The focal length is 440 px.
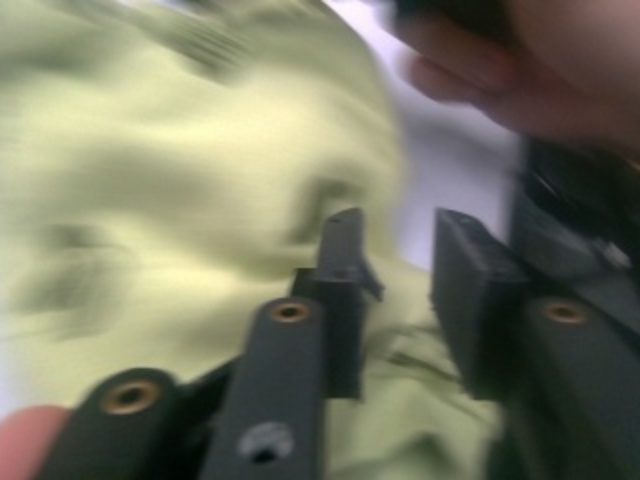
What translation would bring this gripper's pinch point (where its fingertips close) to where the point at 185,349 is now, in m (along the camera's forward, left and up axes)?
(0.005, 0.054, -0.021)

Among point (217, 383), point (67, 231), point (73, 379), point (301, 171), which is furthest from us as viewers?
point (301, 171)

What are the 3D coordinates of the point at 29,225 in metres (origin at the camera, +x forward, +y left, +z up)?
(0.135, 0.086, 0.004)

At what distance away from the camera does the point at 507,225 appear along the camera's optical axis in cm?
20.2

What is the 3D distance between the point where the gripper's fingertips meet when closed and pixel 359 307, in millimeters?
36

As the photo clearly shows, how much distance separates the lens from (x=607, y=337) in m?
0.059

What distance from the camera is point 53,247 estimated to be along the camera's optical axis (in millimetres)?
131

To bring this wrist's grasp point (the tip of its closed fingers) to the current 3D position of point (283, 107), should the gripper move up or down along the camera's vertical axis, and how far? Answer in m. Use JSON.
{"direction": "up", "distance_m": 0.057}

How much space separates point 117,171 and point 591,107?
0.625ft

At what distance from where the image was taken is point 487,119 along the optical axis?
25.0cm

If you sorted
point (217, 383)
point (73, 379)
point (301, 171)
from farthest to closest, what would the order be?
point (301, 171) → point (73, 379) → point (217, 383)

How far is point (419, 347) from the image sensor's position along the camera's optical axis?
0.439 feet

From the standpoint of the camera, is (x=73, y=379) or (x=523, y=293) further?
(x=73, y=379)

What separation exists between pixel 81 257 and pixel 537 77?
0.189 meters

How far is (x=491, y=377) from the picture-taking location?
0.253 ft

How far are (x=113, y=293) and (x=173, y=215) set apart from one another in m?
0.032

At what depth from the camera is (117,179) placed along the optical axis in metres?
0.148

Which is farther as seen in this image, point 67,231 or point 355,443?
point 67,231

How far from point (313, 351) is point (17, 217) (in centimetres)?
11.7

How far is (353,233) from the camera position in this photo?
0.313ft

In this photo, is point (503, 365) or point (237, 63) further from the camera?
point (237, 63)

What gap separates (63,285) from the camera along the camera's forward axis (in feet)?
0.402

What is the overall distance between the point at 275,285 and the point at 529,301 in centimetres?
8.4

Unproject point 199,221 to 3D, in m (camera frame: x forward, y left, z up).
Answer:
(0.143, 0.039, 0.006)

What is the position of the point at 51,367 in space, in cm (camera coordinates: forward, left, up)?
(10.8, 6.3, -3.0)

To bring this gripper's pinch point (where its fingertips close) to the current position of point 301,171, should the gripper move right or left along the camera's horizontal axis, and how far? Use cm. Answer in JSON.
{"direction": "left", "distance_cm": 2.5}
